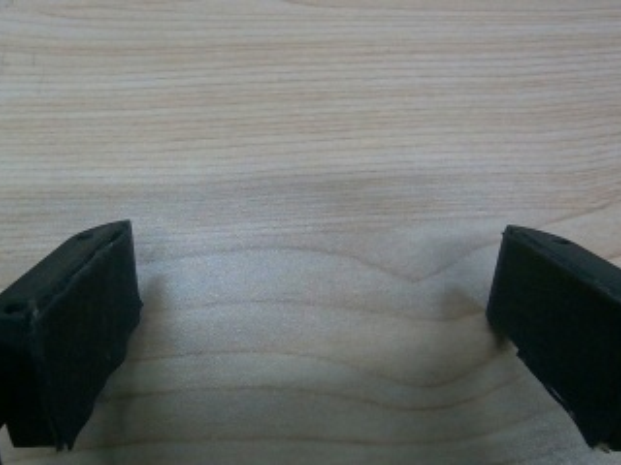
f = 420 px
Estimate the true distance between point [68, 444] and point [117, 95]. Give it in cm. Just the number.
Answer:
12.3
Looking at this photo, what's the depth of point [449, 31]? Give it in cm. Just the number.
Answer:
18.1
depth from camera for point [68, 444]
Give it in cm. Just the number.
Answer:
6.7
